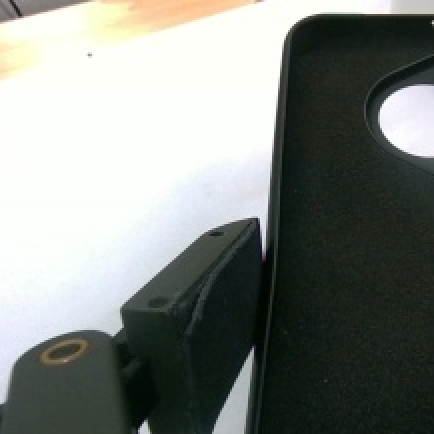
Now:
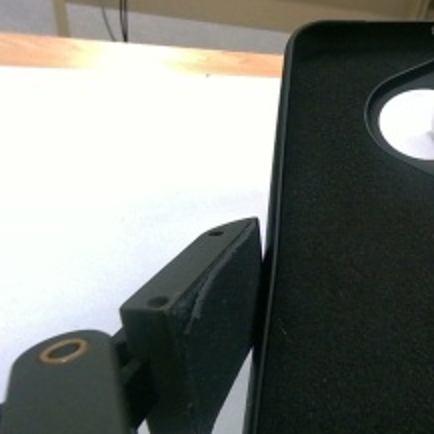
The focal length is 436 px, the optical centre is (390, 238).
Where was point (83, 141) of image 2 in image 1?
out of view
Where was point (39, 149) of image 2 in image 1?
out of view
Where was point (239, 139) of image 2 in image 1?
[159, 140]
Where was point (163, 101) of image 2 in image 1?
[44, 116]
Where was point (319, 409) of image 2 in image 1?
moved
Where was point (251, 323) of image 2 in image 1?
on the gripper
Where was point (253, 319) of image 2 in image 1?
on the gripper
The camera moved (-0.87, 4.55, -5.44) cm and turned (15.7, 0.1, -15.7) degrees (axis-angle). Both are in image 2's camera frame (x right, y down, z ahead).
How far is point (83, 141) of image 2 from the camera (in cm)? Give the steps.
Same point in image 1: out of view, so can't triangulate
Depth by eye ≈ 23.0 cm
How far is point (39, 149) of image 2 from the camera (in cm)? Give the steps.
Same point in image 1: out of view, so can't triangulate
Depth by eye ≈ 21.6 cm
